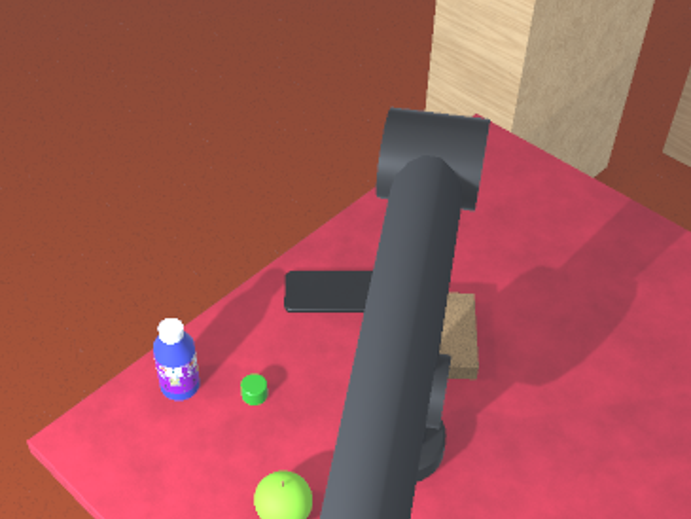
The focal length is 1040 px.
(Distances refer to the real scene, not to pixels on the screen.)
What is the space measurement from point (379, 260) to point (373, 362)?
0.112 meters

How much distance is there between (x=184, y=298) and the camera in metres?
2.642

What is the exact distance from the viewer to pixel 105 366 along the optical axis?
2.485 m

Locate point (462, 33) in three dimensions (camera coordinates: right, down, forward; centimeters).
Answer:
(25.3, -49.3, 235.0)

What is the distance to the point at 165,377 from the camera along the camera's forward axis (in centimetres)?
128.3

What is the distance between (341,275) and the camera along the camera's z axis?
1458 mm

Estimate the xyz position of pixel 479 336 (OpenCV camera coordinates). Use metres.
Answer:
(0.177, 0.103, 1.399)

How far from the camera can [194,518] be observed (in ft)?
3.932

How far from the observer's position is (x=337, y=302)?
1.424 m

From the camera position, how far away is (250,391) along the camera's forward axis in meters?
1.297

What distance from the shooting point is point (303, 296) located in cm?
143.0

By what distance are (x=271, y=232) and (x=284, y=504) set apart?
1701 millimetres
